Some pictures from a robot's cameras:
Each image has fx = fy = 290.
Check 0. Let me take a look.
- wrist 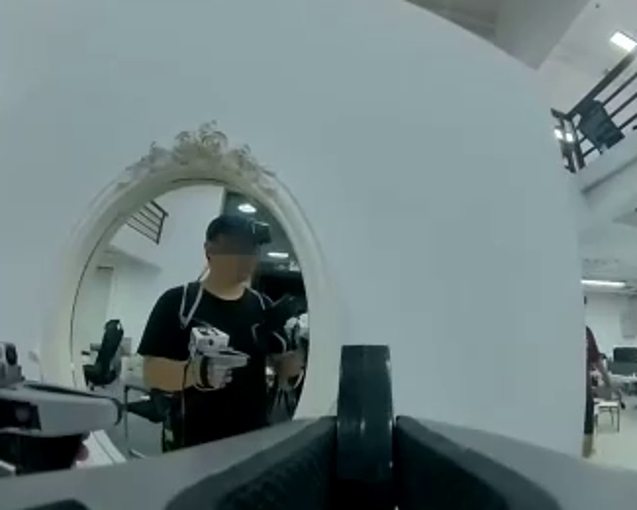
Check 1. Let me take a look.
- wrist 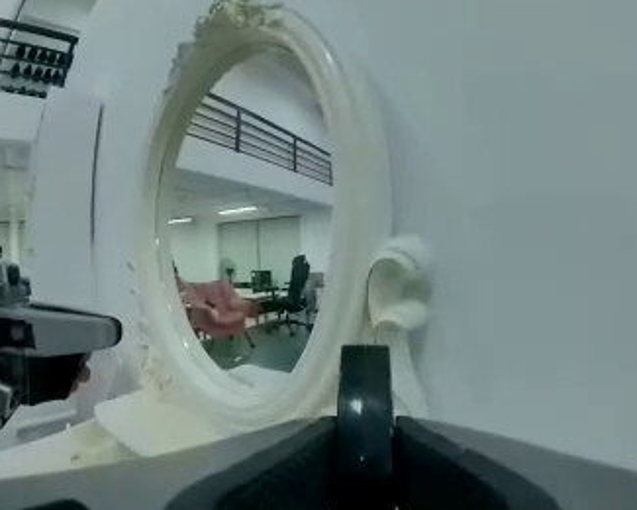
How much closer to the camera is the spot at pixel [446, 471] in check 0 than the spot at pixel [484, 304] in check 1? 17.6 centimeters
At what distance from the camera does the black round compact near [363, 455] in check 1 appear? roughly 9.1 centimeters
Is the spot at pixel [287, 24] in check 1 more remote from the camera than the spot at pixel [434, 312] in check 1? yes
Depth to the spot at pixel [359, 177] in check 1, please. roughly 29.2 centimeters
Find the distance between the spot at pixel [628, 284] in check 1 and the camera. roughly 16.8 centimeters
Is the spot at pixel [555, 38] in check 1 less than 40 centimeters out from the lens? yes
